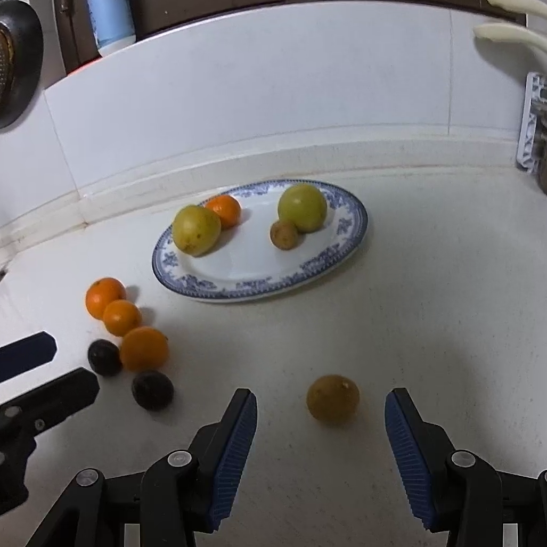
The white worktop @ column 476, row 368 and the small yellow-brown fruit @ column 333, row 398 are 10 cm apart.
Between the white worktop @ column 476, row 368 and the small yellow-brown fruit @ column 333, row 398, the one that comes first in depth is the small yellow-brown fruit.
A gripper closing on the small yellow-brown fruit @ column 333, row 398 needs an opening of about 3 cm.
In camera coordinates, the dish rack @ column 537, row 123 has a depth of 34 cm.
